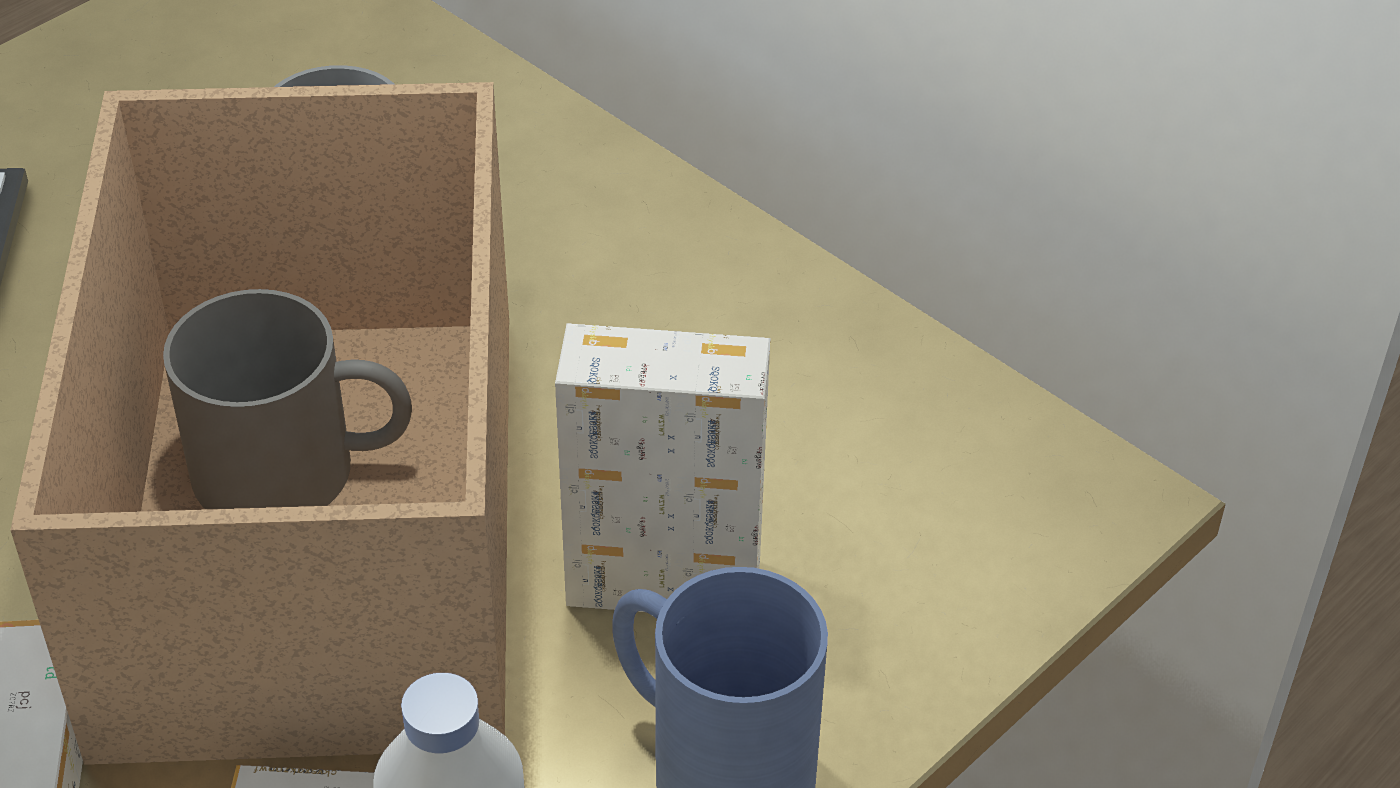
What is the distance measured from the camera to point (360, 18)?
149.3cm

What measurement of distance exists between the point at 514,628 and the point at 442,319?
0.222 metres

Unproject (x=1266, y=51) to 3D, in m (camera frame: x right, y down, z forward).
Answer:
(0.300, -0.181, 1.193)

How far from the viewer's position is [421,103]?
1169mm

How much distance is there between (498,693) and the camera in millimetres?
1052

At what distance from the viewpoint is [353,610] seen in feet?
3.291

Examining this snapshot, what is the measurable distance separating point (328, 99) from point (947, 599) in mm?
409

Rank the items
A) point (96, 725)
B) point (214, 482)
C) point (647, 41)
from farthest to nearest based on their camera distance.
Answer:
point (647, 41) → point (214, 482) → point (96, 725)

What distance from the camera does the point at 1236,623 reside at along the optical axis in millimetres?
1457

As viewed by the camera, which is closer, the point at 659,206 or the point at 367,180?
the point at 367,180

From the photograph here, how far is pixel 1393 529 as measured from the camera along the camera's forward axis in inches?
81.66

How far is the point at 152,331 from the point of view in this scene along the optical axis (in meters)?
1.228

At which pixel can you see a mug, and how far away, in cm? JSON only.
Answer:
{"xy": [279, 430], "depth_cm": 112.9}

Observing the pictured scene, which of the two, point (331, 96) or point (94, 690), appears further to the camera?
point (331, 96)

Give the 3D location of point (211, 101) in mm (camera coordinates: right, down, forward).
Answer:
(-252, -151, 1161)

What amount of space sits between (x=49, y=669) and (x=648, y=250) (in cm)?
44.3

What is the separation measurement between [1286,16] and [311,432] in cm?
54.7

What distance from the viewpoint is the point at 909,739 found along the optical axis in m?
1.091
